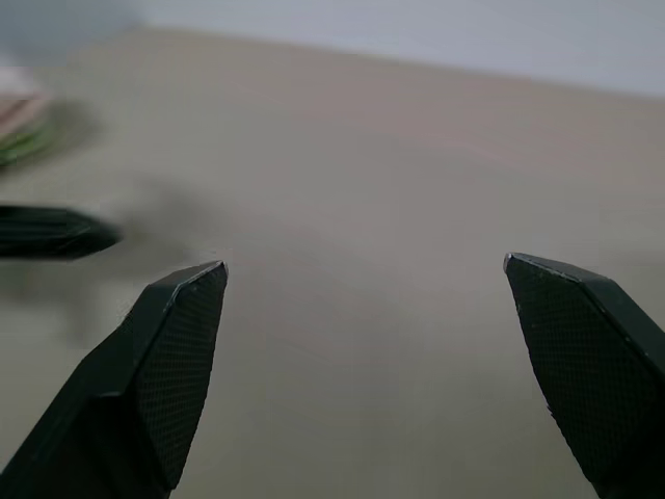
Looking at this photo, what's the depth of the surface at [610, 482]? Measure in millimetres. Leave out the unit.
66
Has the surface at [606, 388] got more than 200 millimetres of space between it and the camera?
Nope
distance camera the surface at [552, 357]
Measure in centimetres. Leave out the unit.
8.1
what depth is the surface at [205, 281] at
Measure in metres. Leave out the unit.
0.087
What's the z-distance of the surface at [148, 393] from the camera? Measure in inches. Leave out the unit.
2.4
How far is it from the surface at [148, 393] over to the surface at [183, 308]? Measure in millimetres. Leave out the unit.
17
